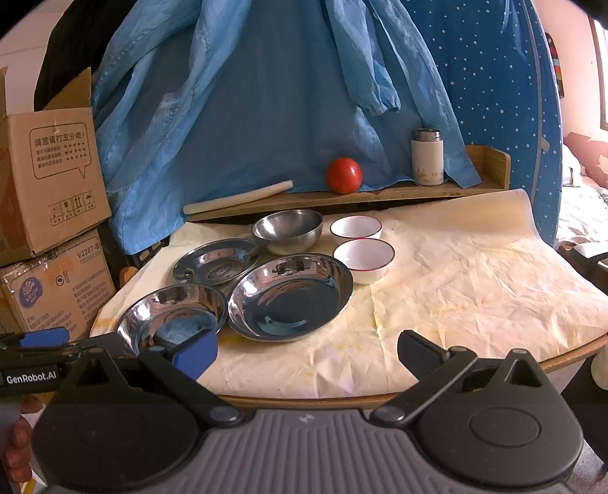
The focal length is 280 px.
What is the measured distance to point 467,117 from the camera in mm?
484

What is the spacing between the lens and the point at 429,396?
0.200ft

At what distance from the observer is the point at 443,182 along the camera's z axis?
20.13 inches

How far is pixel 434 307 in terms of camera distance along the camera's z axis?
32.6cm

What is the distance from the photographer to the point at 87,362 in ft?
0.212

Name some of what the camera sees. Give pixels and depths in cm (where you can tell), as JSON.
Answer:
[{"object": "pale stick", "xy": [238, 198], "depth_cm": 55.5}, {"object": "red tomato", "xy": [343, 176], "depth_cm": 49.9}, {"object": "wooden shelf", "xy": [379, 194], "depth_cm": 50.8}, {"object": "white flask", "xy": [427, 157], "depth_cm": 47.9}, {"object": "deep steel bowl", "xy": [287, 230]}]

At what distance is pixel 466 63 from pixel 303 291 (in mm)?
569

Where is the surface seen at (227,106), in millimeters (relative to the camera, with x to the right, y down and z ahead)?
(-162, -318, 493)

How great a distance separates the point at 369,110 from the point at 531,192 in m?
0.458

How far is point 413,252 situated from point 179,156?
483mm

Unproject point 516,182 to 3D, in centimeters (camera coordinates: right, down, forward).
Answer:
(50.5, -19.5, 51.8)

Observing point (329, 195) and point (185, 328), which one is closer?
point (185, 328)

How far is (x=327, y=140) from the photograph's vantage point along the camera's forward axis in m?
0.515

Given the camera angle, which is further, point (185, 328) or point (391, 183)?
point (391, 183)

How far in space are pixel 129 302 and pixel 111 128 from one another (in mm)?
279

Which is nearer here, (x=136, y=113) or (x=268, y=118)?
(x=136, y=113)

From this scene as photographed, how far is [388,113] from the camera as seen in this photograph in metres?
0.490

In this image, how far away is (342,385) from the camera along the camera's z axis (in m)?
0.244
